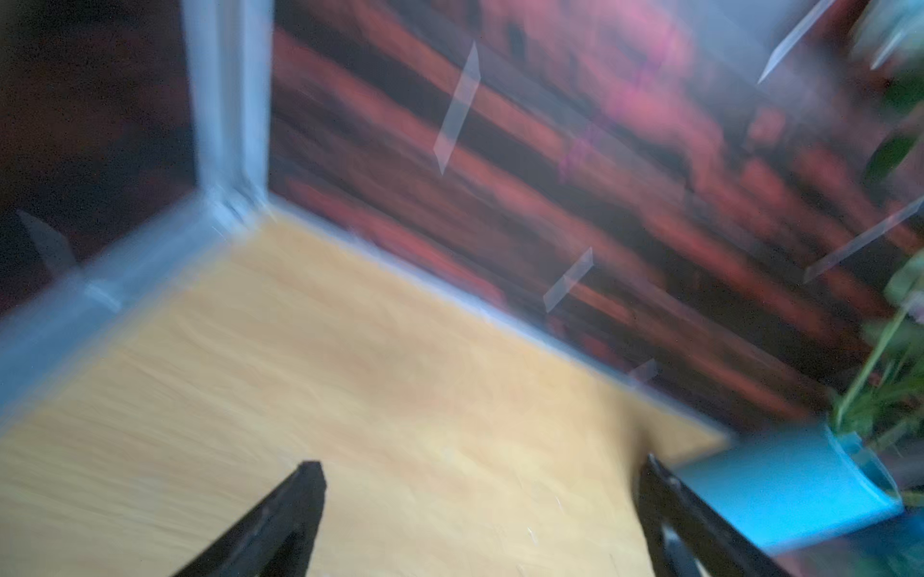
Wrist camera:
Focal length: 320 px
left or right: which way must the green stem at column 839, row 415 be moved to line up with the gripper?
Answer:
left
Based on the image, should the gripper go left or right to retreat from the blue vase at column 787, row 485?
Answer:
left
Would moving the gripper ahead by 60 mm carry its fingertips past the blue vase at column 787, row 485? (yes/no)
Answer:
no
